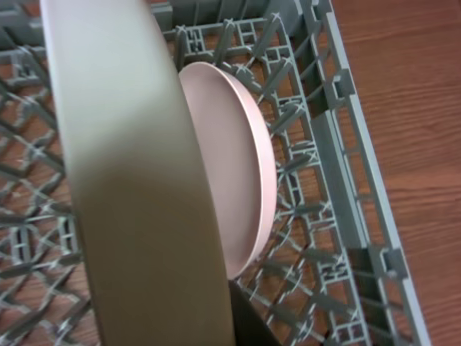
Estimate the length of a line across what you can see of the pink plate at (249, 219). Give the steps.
Real size ≈ 13.6 cm
Opposite edges: (215, 67), (259, 252)
Size in pixels = √((259 - 215)² + (252 - 67)²) = 190 px
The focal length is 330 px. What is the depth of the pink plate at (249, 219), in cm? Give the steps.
Depth = focal length · real size / size in pixels = 330 · 13.6 / 190 = 23.6 cm
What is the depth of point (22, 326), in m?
0.34
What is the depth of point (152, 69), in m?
0.06
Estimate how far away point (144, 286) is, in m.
0.06
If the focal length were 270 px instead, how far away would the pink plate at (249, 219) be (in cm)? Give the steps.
Depth = focal length · real size / size in pixels = 270 · 13.6 / 190 = 19.3 cm
